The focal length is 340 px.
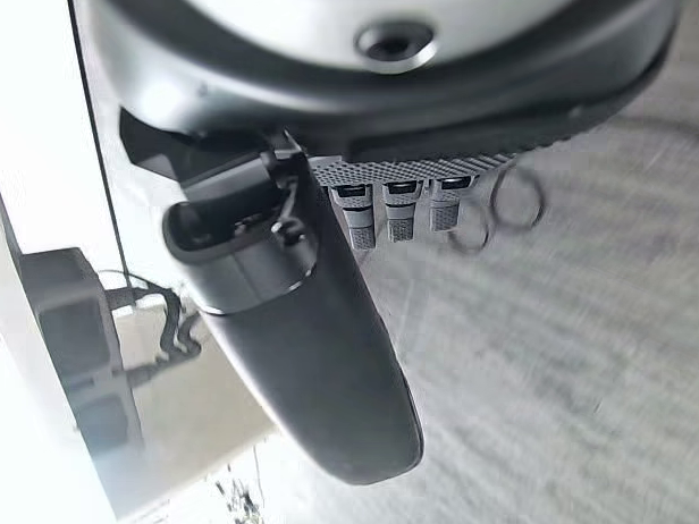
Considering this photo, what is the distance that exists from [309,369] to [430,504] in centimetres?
121.2

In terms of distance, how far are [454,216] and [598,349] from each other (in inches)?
23.30

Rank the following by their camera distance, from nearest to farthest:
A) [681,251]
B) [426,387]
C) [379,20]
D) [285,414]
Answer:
[379,20] → [285,414] → [681,251] → [426,387]

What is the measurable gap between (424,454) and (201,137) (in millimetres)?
1114

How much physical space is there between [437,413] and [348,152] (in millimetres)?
965

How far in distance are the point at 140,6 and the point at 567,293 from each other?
688 mm

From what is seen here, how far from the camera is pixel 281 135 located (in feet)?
0.20

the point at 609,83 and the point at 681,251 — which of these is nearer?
the point at 609,83

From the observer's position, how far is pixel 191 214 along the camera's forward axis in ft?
0.21

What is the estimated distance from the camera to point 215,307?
0.215ft

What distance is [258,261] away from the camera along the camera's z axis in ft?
0.20

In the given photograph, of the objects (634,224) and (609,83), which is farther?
(634,224)

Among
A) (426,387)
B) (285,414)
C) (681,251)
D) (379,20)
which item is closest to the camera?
(379,20)

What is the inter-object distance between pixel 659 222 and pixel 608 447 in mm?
410

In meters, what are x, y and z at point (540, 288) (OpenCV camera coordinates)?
(0.352, 0.049, 0.624)

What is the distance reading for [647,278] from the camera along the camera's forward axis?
508 mm

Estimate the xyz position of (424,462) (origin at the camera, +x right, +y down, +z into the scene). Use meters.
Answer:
(0.223, 0.592, 0.987)

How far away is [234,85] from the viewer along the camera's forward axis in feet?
0.17

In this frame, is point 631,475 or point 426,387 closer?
point 631,475

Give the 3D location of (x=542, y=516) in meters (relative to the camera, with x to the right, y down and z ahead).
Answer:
(0.432, 0.569, 0.736)

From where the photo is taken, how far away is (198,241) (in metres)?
0.06

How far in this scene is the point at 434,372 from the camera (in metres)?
0.87

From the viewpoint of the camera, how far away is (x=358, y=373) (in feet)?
0.27
